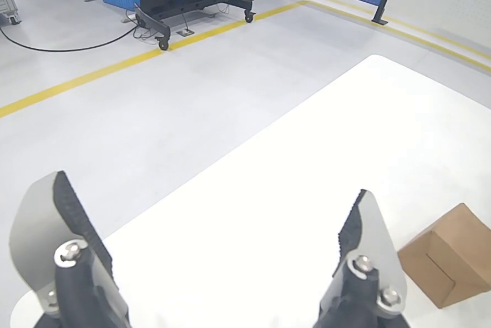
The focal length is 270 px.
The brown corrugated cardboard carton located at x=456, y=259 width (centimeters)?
about 10.9cm
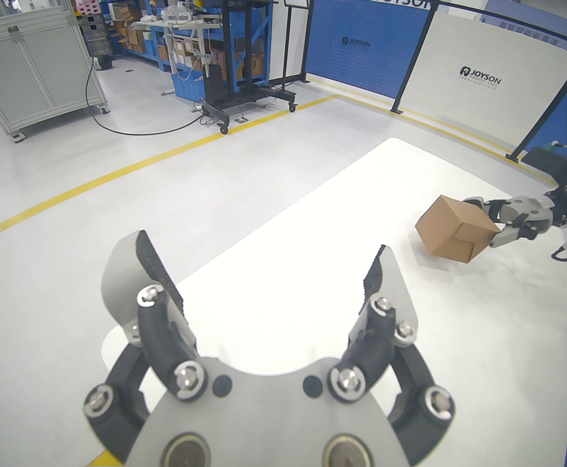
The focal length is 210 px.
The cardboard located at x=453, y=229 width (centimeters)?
about 11.2cm
